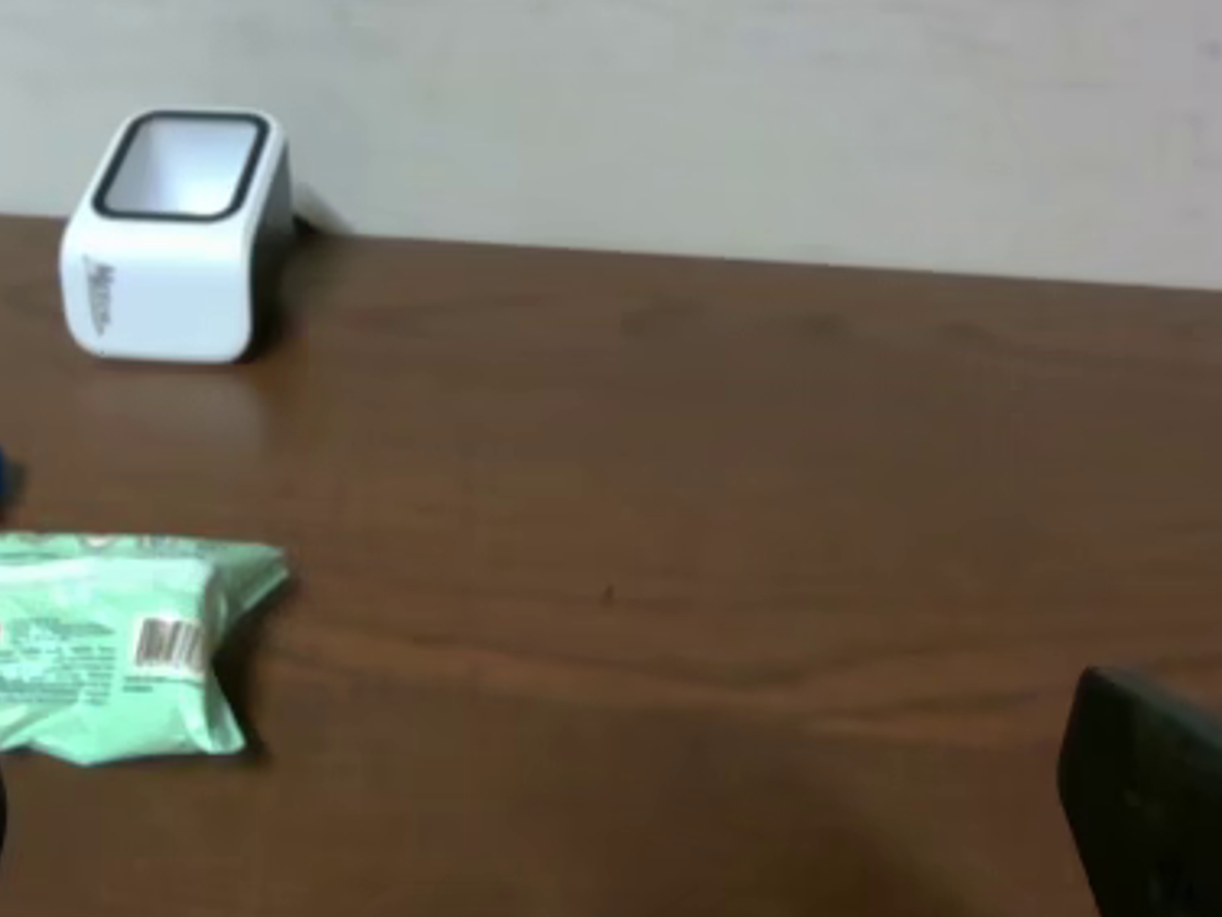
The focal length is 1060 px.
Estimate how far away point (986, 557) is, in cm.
38.7
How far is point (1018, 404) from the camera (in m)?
0.484
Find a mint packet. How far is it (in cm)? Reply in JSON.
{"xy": [50, 629], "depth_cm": 30.0}
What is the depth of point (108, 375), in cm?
49.2
